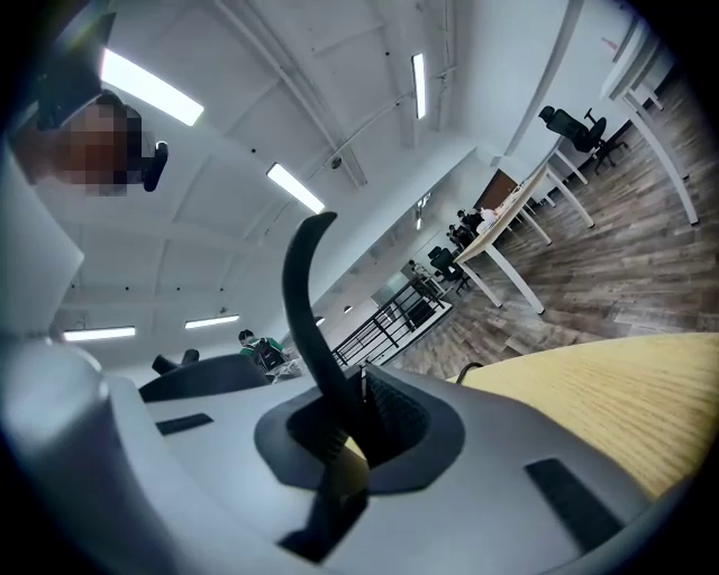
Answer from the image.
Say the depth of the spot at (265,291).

16.0ft.

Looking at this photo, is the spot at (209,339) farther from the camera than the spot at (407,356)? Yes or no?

Yes.

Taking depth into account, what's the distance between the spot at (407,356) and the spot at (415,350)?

0.6ft.

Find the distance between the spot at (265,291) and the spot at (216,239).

7.9ft.

